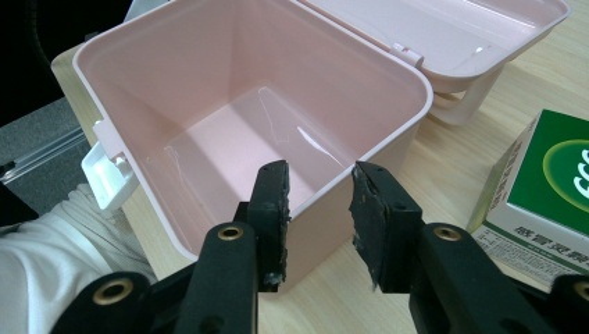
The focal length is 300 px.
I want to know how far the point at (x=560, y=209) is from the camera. 17.2 cm
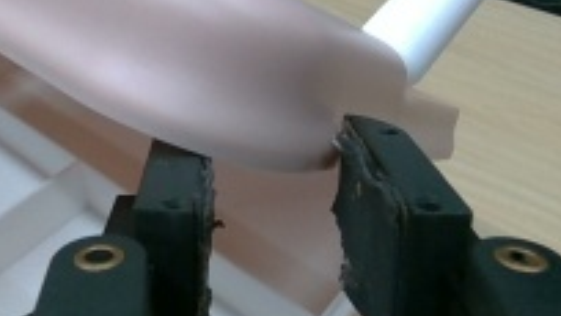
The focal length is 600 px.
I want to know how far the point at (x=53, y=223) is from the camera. 21.4 cm
